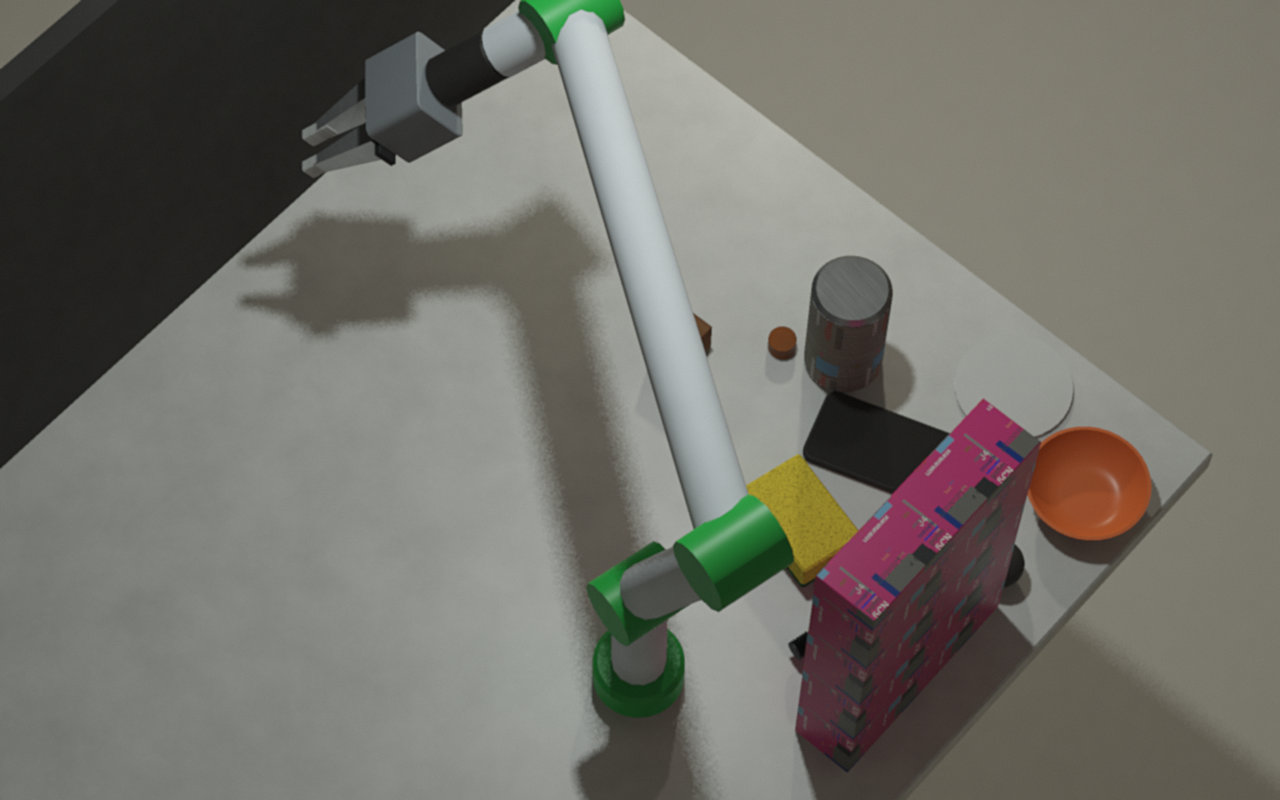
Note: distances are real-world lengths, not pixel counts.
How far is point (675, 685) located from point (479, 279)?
418 millimetres

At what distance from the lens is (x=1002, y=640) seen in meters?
2.634

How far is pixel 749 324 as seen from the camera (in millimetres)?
2764

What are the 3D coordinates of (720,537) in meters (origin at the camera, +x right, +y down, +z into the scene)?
(0.053, 0.091, 2.178)

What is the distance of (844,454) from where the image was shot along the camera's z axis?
2.700 meters

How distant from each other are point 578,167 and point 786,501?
37.7cm

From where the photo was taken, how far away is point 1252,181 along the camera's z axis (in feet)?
12.052

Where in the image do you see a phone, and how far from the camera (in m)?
[869, 441], 2.706 m

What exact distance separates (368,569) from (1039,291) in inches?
46.57

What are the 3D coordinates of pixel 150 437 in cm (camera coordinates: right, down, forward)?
(-40.4, 3.1, 271.1)

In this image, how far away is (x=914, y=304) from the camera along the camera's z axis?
9.103 ft

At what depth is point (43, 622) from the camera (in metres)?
2.635

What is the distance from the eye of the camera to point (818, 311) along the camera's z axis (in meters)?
2.637

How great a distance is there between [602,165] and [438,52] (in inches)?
9.84

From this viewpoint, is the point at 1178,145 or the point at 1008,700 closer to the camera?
the point at 1008,700

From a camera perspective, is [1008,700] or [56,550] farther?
[1008,700]

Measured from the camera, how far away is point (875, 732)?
256.9 cm

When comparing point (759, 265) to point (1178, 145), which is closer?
point (759, 265)

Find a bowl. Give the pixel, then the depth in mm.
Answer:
(1089, 483), 2694 mm
